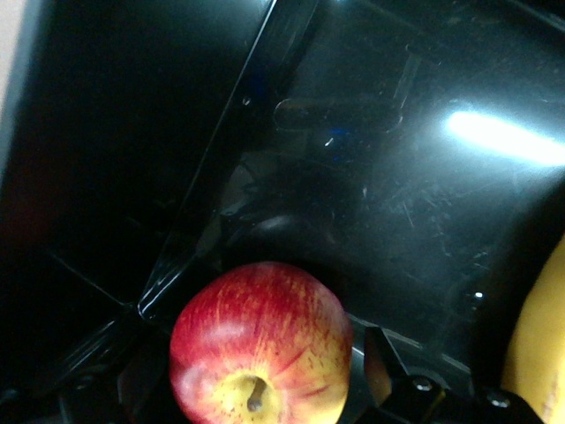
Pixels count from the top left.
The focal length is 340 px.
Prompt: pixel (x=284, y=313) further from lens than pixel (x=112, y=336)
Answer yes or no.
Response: no

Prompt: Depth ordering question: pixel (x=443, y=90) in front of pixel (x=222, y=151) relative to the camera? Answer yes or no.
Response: yes

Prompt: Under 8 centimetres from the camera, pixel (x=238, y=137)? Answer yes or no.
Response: no

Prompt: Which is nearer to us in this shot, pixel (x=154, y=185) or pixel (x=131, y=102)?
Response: pixel (x=131, y=102)

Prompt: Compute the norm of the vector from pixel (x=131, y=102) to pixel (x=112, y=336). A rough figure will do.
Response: approximately 13 centimetres

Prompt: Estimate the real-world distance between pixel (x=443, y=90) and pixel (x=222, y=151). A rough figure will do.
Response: approximately 10 centimetres

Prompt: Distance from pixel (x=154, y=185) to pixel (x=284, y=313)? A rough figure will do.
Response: approximately 7 centimetres

